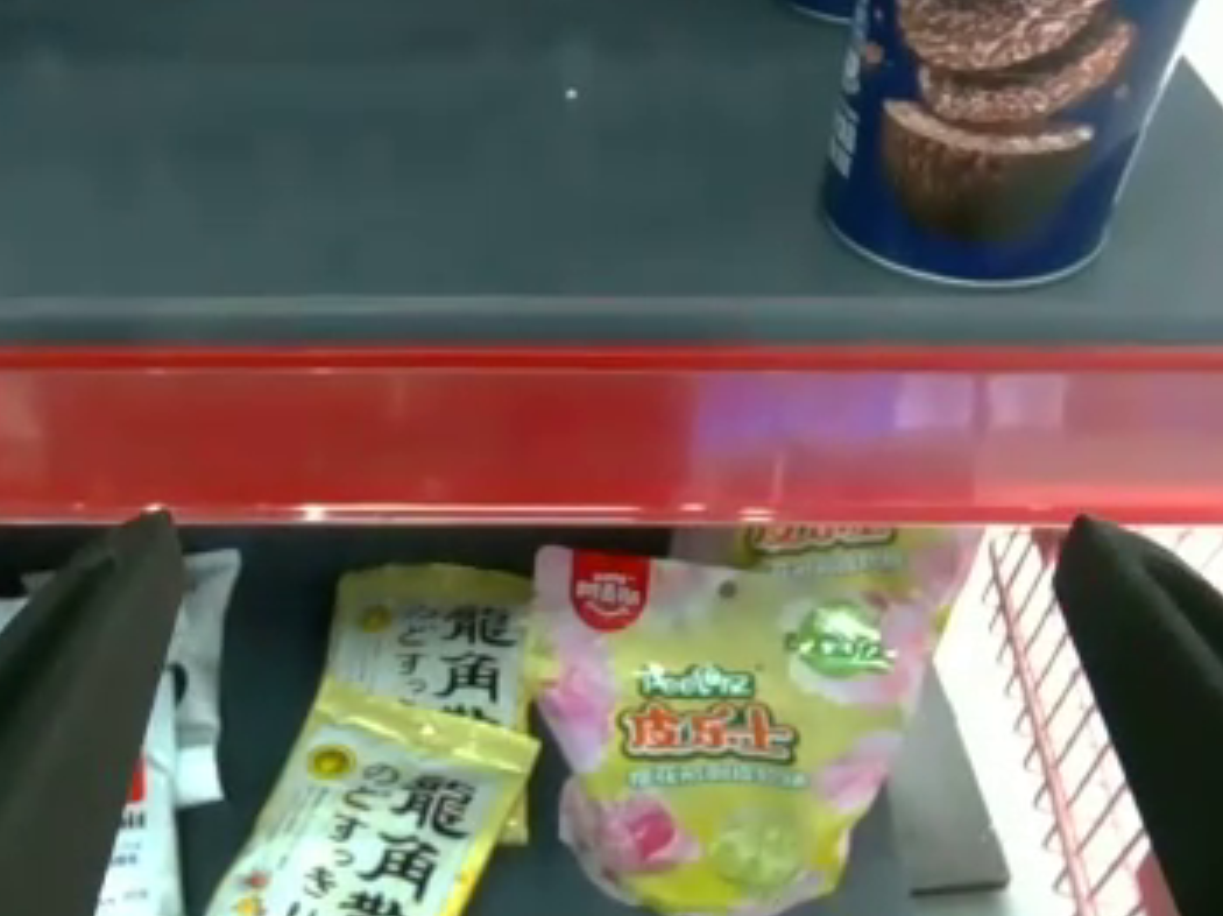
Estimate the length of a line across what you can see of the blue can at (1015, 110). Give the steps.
Real size ≈ 6.0 cm
Edge pixels: (843, 77), (1145, 136)
Size in pixels = √((1145 − 843)² + (136 − 77)²) = 308 px
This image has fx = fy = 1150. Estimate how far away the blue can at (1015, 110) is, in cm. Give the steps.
Depth = focal length × real size ÷ size in pixels = 1150 × 6.0 ÷ 308 = 22.4 cm
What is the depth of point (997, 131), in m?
0.223
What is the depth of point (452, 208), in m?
0.272
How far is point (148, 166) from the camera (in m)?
0.290
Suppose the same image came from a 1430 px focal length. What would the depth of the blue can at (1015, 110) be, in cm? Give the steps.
Depth = focal length × real size ÷ size in pixels = 1430 × 6.0 ÷ 308 = 27.9 cm
